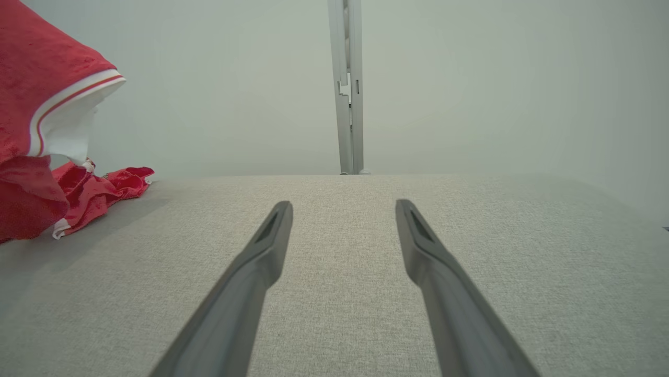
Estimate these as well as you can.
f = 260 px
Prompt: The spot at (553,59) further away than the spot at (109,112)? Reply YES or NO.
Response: NO

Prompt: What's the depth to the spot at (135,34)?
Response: Measured from the camera, the spot at (135,34) is 64.6 centimetres away.

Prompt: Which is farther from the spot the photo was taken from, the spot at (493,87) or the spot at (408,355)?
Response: For the spot at (493,87) versus the spot at (408,355), the deeper object is the spot at (493,87).

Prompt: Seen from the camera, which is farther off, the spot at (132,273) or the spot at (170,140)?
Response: Comparing the spot at (132,273) with the spot at (170,140), the object at greater depth is the spot at (170,140).

